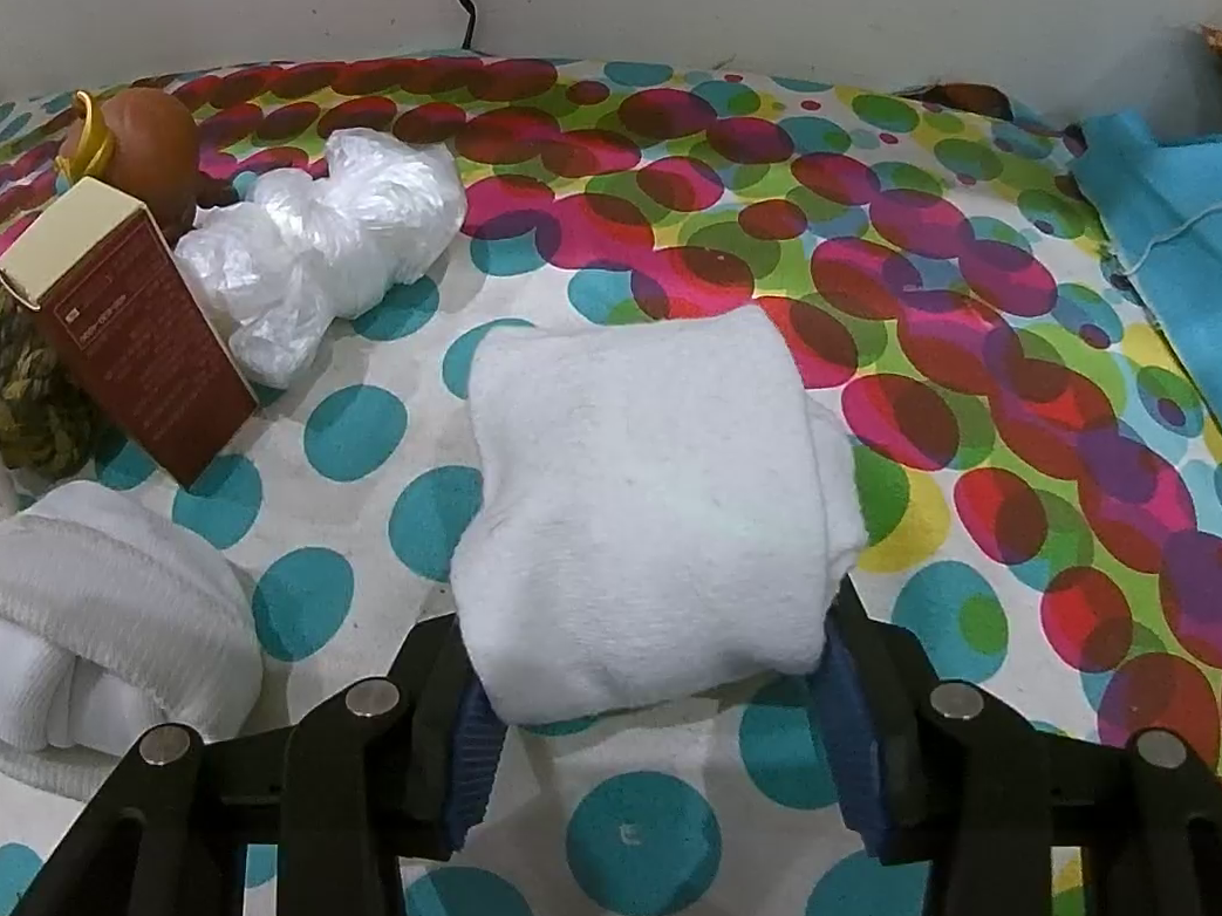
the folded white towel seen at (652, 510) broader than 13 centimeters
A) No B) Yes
A) No

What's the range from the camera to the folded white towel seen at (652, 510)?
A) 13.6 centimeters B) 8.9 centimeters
B) 8.9 centimeters

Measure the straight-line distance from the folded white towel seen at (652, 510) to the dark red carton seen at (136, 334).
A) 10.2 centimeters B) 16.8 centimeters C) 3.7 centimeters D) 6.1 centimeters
A) 10.2 centimeters

